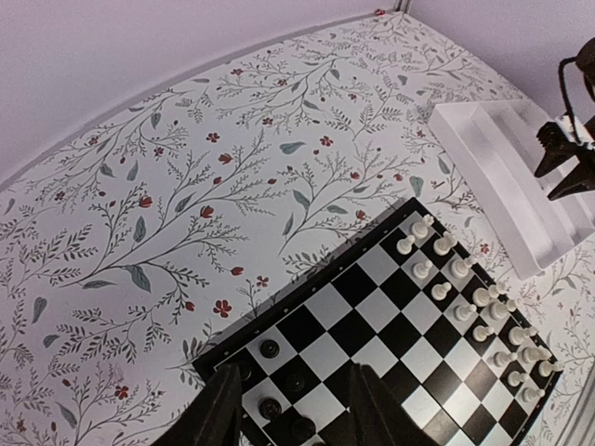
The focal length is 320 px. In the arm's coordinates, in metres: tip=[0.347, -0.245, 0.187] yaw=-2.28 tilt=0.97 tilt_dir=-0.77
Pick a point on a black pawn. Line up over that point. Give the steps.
Black pawn: at (270, 347)
Where the gripper would land: (278, 383)
Gap right in the picture ≈ -0.008 m
Gap up in the picture ≈ 0.030 m
Picture right, in the arm's axes = (cos(yaw), sin(yaw)) = (cos(-2.28), sin(-2.28)) = (-0.651, -0.759)
Picture up, in the arm's axes = (-sin(yaw), cos(yaw)) = (0.759, -0.651)
Move = gap right × picture right + gap up × picture up = -0.008 × (-0.651, -0.759) + 0.030 × (0.759, -0.651) = (0.028, -0.013) m
Goal = tip + move = (0.347, -0.245) + (0.028, -0.013) = (0.375, -0.258) m
Length of the move = √(0.028² + (-0.013)²) = 0.031 m
Lined up before moving (within 0.02 m)? 0.031 ≥ 0.02, so no
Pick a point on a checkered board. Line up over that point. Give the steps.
Checkered board: at (364, 311)
Where the gripper would land: (278, 383)
Gap right in the picture ≈ 0.075 m
Gap up in the picture ≈ 0.063 m
Picture right, in the arm's axes = (cos(yaw), sin(yaw)) = (cos(-2.28), sin(-2.28)) = (-0.651, -0.759)
Picture up, in the arm's axes = (-sin(yaw), cos(yaw)) = (0.759, -0.651)
Move = gap right × picture right + gap up × picture up = 0.075 × (-0.651, -0.759) + 0.063 × (0.759, -0.651) = (-0.001, -0.098) m
Goal = tip + move = (0.347, -0.245) + (-0.001, -0.098) = (0.346, -0.343) m
Length of the move = √((-0.001)² + (-0.098)²) = 0.098 m
Lined up before moving (within 0.02 m)? 0.098 ≥ 0.02, so no
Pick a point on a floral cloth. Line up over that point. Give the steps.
Floral cloth: at (153, 234)
Where the gripper would land: (278, 383)
Gap right in the picture ≈ -0.134 m
Gap up in the picture ≈ 0.139 m
Picture right, in the arm's axes = (cos(yaw), sin(yaw)) = (cos(-2.28), sin(-2.28)) = (-0.651, -0.759)
Picture up, in the arm's axes = (-sin(yaw), cos(yaw)) = (0.759, -0.651)
Move = gap right × picture right + gap up × picture up = -0.134 × (-0.651, -0.759) + 0.139 × (0.759, -0.651) = (0.193, 0.011) m
Goal = tip + move = (0.347, -0.245) + (0.193, 0.011) = (0.540, -0.234) m
Length of the move = √(0.193² + 0.011²) = 0.193 m
Lined up before moving (within 0.02 m)? 0.193 ≥ 0.02, so no
